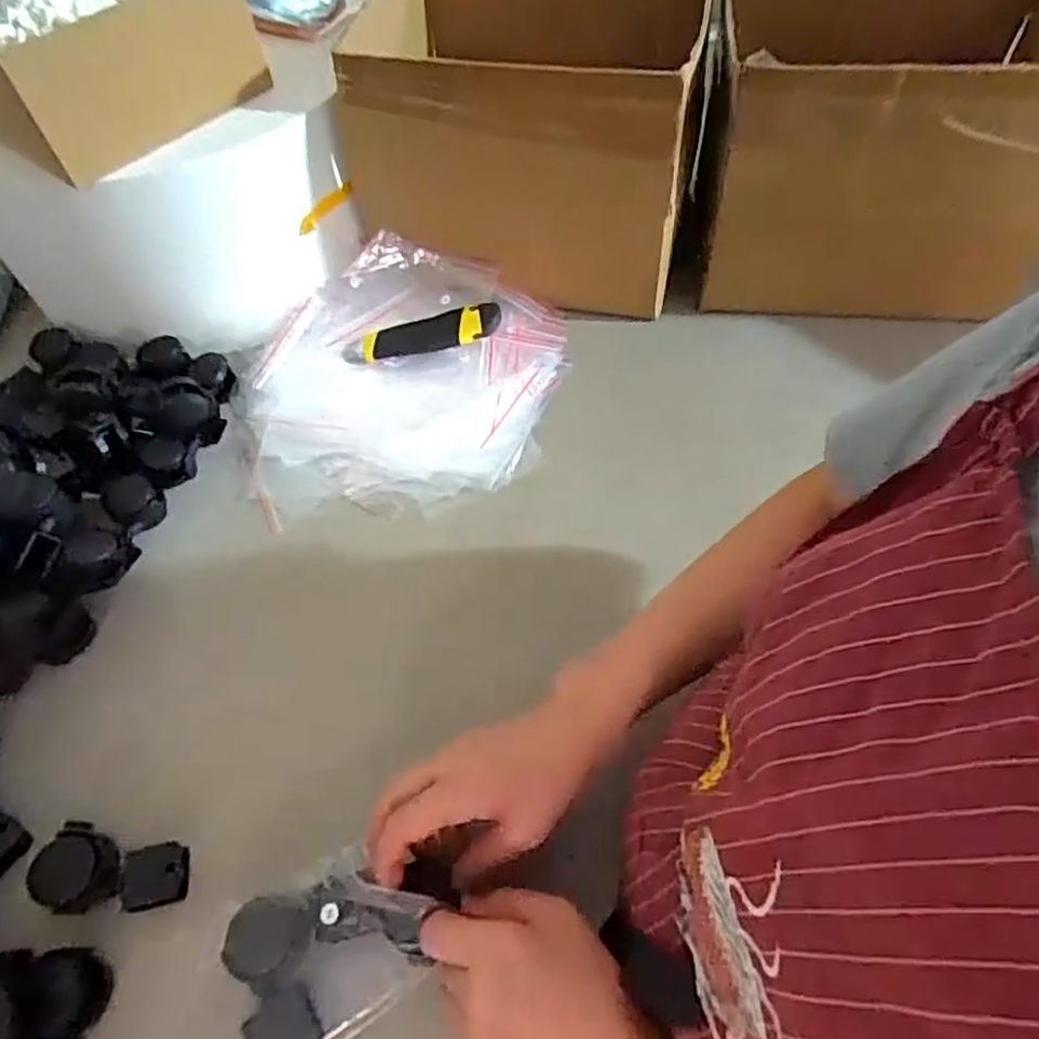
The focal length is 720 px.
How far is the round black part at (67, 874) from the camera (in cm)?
45.3
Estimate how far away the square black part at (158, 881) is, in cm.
45.9
